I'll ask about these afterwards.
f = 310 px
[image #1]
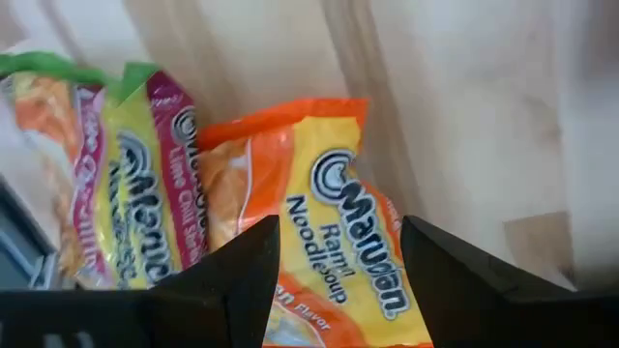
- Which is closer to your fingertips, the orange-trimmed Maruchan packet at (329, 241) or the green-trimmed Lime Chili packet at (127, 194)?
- The orange-trimmed Maruchan packet.
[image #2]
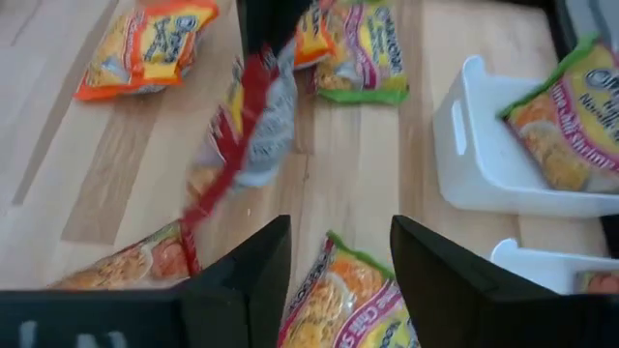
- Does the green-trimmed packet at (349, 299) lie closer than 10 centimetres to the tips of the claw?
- No.
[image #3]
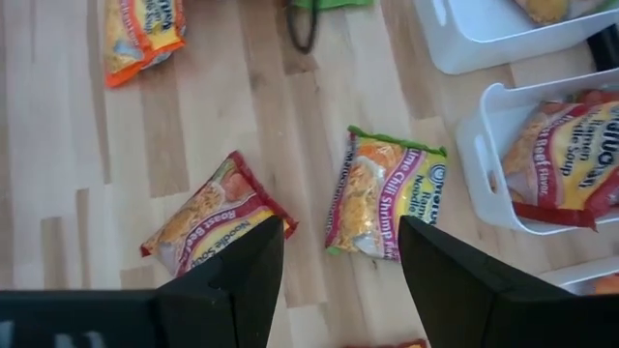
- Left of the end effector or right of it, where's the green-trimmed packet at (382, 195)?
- Right.
